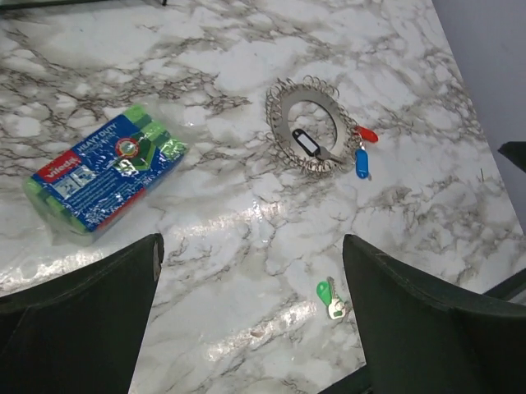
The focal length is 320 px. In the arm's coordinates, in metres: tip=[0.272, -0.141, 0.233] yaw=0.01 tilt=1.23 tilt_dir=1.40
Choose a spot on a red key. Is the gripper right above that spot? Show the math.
Red key: at (367, 135)
Where the gripper would land: (167, 277)
Gap right in the picture ≈ 0.292 m
Gap up in the picture ≈ 0.232 m
Picture right, in the arm's axes = (cos(yaw), sin(yaw)) = (cos(0.01), sin(0.01)) = (1.000, 0.010)
Picture up, in the arm's axes = (-sin(yaw), cos(yaw)) = (-0.010, 1.000)
Move = gap right * picture right + gap up * picture up = 0.292 * (1.000, 0.010) + 0.232 * (-0.010, 1.000) = (0.290, 0.235) m
Goal = tip + move = (0.272, -0.141) + (0.290, 0.235) = (0.562, 0.094) m
Distance to move = sqrt(0.290^2 + 0.235^2) = 0.373 m
Lined up (within 0.02 m)? 0.373 >= 0.02, so no
